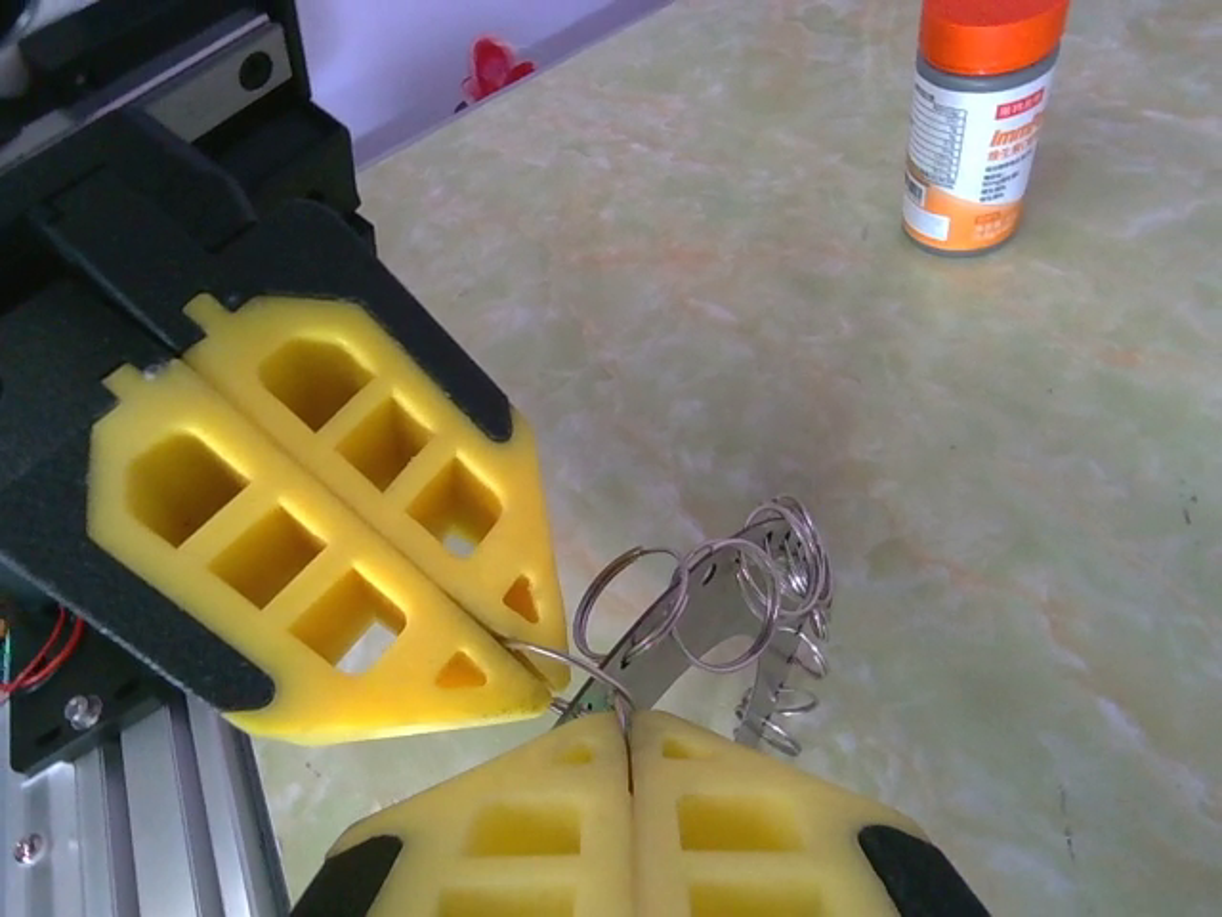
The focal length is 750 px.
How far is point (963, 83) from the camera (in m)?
0.284
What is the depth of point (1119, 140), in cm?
37.1
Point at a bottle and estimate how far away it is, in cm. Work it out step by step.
Position in the image: (986, 62)
Edges: (912, 116), (1039, 131)
Span in pixels = sqrt((1039 - 912)^2 + (131 - 116)^2) = 128 px
Real span: about 5.0 cm
Depth = focal length * real span / span in pixels = 750 * 5.0 / 128 = 29.3 cm
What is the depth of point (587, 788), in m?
0.072
